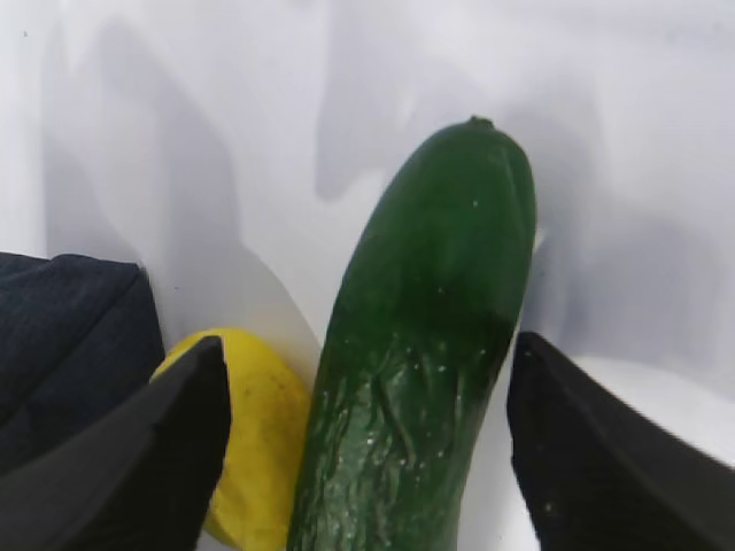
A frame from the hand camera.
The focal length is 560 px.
[request] Compute the depth of the spot at pixel 284,517 in camera coordinates. I need it in centimeters. Roughly is fine. Leave out the unit.
[reply] 15
[request] Based on this photo, what's the distance between the lemon at 258,449 and the spot at pixel 284,201 in centimeters? Roughly is fine. Leave out the unit.
[reply] 7
[request] For this image, determine the depth of the cucumber at 426,346. I need it in centimeters. Roughly is fine. Leave out the unit.
[reply] 11
[request] Say which is more distant from the camera: the spot at pixel 626,375 or the lemon at 258,449.
[reply] lemon at 258,449
[request] How far off is the spot at pixel 284,517 from the cucumber at 426,346 in centimeters? Roughly is fine. Leave out the unit.
[reply] 8
[request] The spot at pixel 284,201 vs the spot at pixel 369,258: how much deeper into the scene is the first in centimeters? Roughly is fine. Leave out the unit.
[reply] 6
